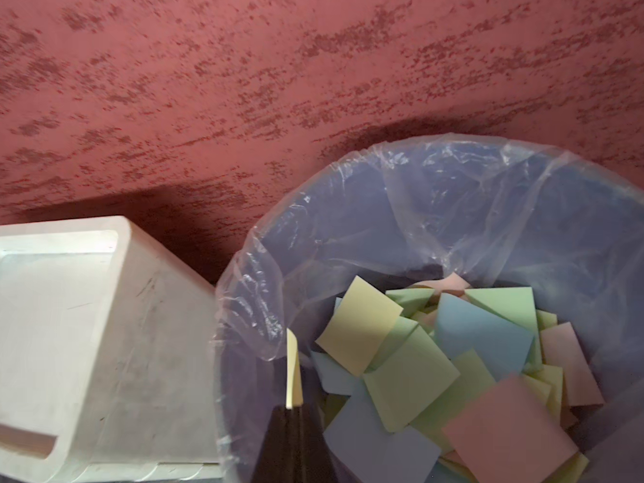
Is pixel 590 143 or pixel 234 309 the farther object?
pixel 590 143

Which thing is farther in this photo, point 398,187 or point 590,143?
point 590,143

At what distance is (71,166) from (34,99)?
0.085 meters

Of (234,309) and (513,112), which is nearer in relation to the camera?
(234,309)

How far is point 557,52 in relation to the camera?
0.265 m

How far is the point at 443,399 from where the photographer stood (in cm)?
26.0

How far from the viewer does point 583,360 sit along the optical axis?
24.6 centimetres

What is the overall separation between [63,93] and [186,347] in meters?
0.266

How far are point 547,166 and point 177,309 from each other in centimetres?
33.8

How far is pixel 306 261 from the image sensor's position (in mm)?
274

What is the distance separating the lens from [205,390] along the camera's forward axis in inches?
14.78

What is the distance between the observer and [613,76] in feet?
0.929

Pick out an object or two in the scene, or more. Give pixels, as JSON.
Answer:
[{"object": "yellow sticky note", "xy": [293, 372]}, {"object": "clear plastic liner", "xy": [457, 176]}]

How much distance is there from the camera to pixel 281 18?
236 millimetres

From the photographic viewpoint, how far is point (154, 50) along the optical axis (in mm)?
251

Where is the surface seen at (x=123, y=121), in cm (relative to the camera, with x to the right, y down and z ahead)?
(-20.1, -11.3, 30.7)

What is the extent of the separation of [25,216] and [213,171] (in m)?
0.317

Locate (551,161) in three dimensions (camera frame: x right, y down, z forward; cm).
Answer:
(12.9, -4.3, 19.9)
